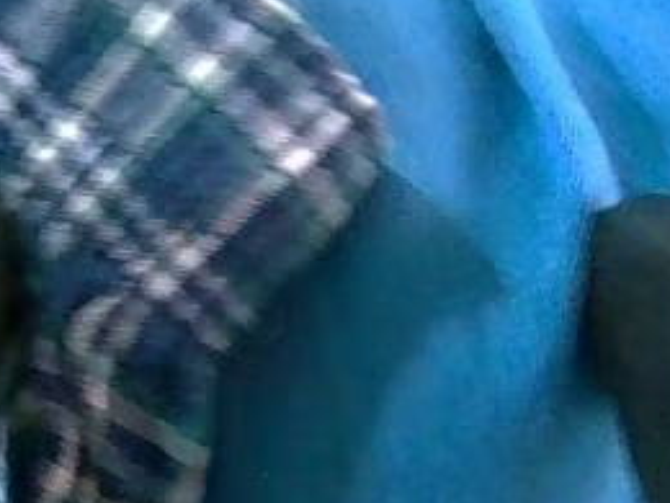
1. Distance, the blue cloth at (x=547, y=194) to pixel (x=253, y=176)? Round it. Tell me briefly.
Close to 1 inch.
2. Guess how far pixel (x=295, y=83) is from the lens. Round it. Tell me briefly.
Depth: 4 inches.
3. I want to know how far the blue cloth at (x=547, y=194) is from the camera. Round it. Tell me briefly.
Roughly 4 inches from the viewpoint.
4. Find the depth of pixel (x=163, y=202). Round it. Answer in a sentence.
It's 4 inches away.
5. Does pixel (x=658, y=156) sit beyond the 3.4 inches mark from the camera?
Yes
6. How far does the camera sit from pixel (x=266, y=483)? Round it. Tell me briefly.
About 4 inches.
7. Need depth of pixel (x=413, y=112) from the camera. Round it. Tell me briefly.
Roughly 4 inches.
